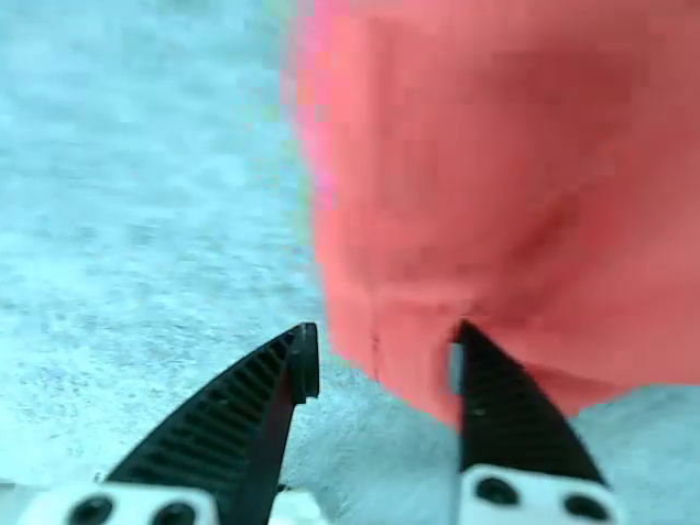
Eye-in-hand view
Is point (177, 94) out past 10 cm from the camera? yes
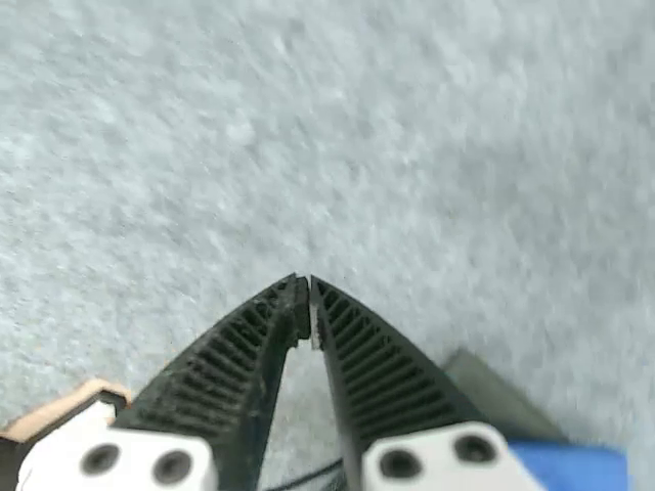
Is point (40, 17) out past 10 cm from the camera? yes
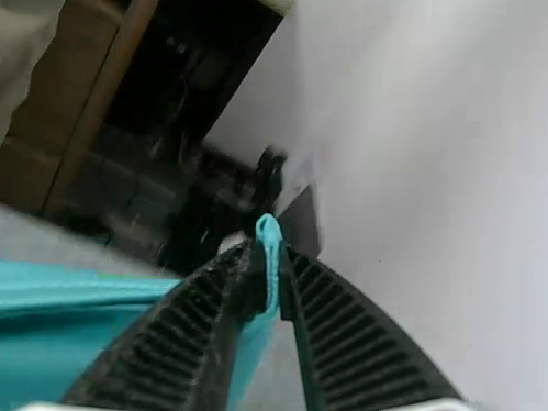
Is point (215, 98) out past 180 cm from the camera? no
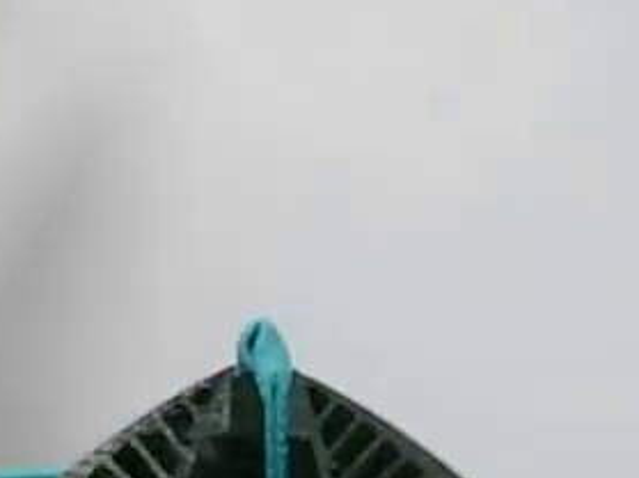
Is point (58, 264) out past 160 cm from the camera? no
